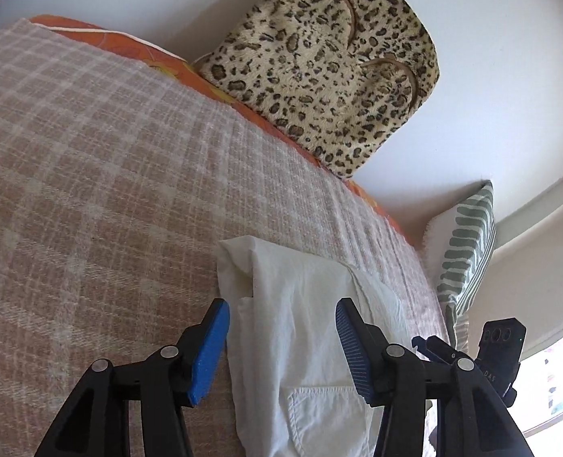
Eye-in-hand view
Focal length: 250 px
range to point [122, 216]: 139 mm.
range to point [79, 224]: 113 mm.
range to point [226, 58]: 299 mm.
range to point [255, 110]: 367 mm.
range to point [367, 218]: 477 mm.
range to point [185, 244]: 166 mm.
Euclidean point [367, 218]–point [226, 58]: 387 mm.
